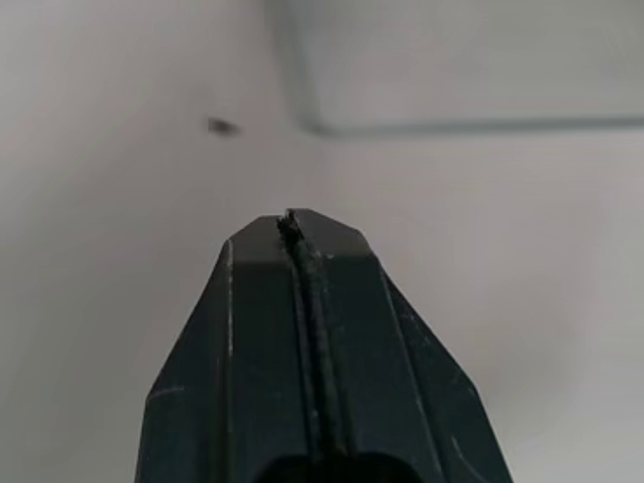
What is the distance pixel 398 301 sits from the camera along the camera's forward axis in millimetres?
73

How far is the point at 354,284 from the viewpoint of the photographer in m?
0.073

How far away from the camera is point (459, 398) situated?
66 millimetres

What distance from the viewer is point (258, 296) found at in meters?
0.071

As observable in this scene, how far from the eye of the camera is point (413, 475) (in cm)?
6.0

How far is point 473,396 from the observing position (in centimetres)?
6.6

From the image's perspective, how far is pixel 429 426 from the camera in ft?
0.207

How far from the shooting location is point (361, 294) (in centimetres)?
7.2

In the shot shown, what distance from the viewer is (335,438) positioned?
2.41 inches
